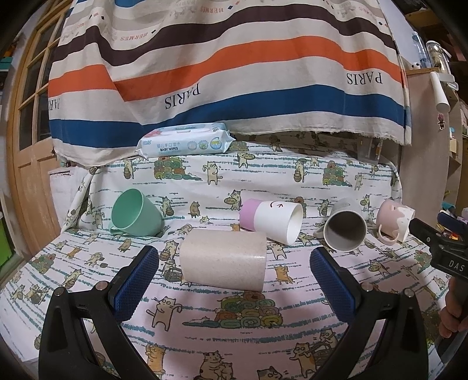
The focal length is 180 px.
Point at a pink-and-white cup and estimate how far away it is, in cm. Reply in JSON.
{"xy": [272, 221], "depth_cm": 30.2}
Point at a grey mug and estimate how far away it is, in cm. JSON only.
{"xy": [345, 231], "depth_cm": 33.4}
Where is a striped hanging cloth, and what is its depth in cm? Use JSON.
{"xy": [234, 73], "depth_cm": 36.4}
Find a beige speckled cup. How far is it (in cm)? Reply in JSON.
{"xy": [224, 260], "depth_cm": 19.5}
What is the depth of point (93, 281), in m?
0.189
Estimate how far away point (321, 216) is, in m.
0.433
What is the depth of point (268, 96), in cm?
37.9
